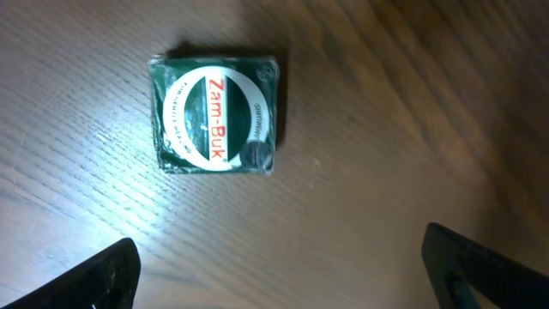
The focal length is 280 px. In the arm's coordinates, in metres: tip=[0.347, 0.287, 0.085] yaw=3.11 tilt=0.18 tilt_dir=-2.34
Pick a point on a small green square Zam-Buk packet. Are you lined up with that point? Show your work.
Small green square Zam-Buk packet: at (214, 116)
Going straight down, the gripper lands at: (255, 165)
Offset right in the image: about -0.021 m
Offset up in the image: about 0.037 m
Image right, in the arm's axes = (cos(yaw), sin(yaw)) = (cos(3.11), sin(3.11)) = (-1.000, 0.032)
Image up, in the arm's axes = (-sin(yaw), cos(yaw)) = (-0.032, -1.000)
Move = offset right * image right + offset up * image up = -0.021 * (-1.000, 0.032) + 0.037 * (-0.032, -1.000) = (0.020, -0.038) m
Goal = tip + move = (0.347, 0.287) + (0.020, -0.038) = (0.367, 0.249) m
Length of the move = sqrt(0.020^2 + (-0.038)^2) = 0.043 m
Lined up (within 0.02 m)? 0.043 >= 0.02, so no
